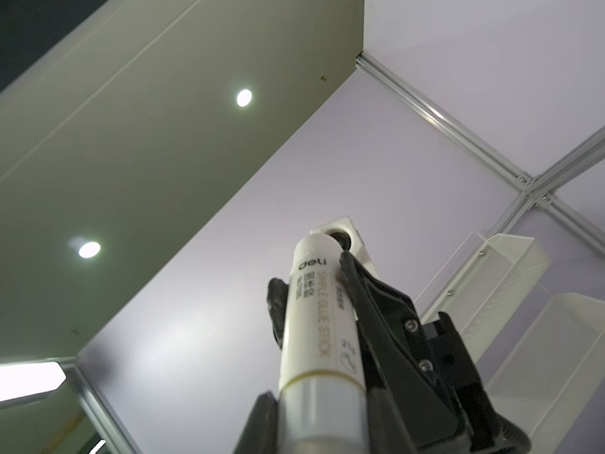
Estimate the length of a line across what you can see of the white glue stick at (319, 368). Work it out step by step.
True size ≈ 2.3 cm
Endpoints: (280, 366), (362, 371)
Size in the image = √((362 − 280)² + (371 − 366)²) = 82 px
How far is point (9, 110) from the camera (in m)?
1.51
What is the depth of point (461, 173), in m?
0.86
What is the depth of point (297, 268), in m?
0.13
